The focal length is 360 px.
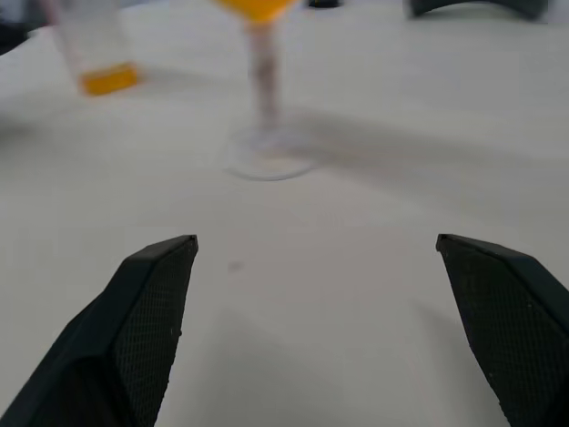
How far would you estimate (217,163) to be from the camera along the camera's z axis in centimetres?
23.2

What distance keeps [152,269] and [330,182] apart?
152mm

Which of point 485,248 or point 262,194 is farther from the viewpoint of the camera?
point 262,194

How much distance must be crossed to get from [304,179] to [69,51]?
27.5cm

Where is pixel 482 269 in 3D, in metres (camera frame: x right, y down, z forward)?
(0.045, 0.013, 0.081)

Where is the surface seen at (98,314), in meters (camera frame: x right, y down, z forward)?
(-0.032, 0.017, 0.061)

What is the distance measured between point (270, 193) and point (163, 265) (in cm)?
13.3

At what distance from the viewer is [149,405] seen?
0.068m

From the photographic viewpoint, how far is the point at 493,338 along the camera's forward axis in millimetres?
76

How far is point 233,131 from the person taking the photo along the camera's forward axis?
0.848 feet

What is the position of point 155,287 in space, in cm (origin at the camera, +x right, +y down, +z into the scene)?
(-2.6, 1.5, 7.2)

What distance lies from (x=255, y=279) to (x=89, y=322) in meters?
0.090

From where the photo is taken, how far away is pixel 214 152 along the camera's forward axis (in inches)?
9.48

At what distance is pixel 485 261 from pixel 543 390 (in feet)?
0.088

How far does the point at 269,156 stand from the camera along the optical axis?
0.763ft

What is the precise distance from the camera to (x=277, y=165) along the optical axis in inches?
8.88

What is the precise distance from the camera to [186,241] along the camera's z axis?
3.73 inches

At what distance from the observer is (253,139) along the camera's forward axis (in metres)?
0.248

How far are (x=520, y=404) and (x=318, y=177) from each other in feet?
0.524
